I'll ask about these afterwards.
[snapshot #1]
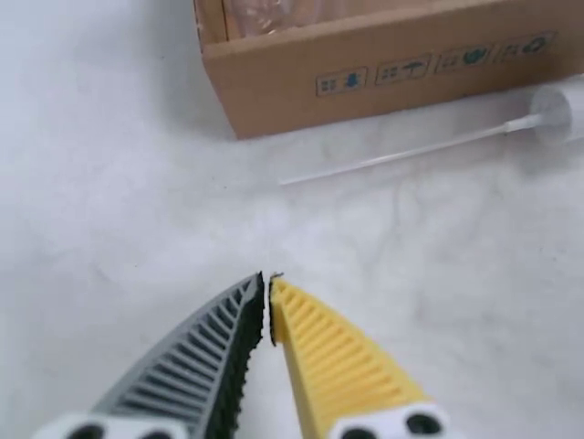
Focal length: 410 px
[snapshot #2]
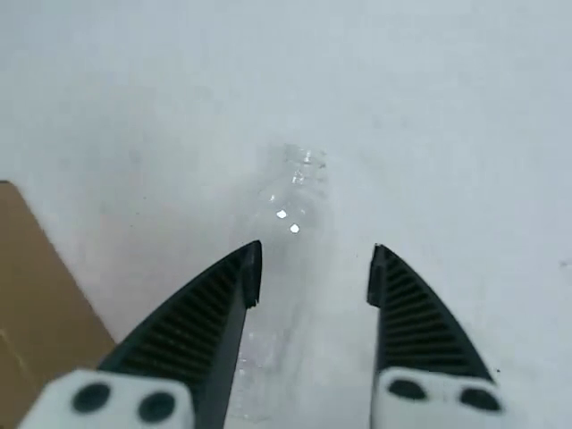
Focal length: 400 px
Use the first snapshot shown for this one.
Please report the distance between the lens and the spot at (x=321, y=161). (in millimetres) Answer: 238
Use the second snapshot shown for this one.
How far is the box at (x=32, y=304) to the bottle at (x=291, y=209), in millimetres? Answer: 136
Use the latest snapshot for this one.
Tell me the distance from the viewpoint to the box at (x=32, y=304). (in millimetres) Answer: 199
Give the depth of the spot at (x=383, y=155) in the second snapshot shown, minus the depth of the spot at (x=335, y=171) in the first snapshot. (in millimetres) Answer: -49
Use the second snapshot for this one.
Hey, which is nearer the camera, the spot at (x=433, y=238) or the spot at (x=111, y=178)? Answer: spot at (x=433, y=238)
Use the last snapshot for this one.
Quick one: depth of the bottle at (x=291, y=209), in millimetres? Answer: 196
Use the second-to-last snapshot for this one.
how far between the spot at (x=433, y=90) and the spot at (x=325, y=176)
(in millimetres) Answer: 73
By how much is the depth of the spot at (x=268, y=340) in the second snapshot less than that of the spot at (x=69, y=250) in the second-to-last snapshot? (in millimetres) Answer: 35
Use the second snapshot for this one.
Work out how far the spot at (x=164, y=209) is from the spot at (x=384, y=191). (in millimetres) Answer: 113
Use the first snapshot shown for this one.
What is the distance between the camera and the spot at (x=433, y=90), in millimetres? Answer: 223
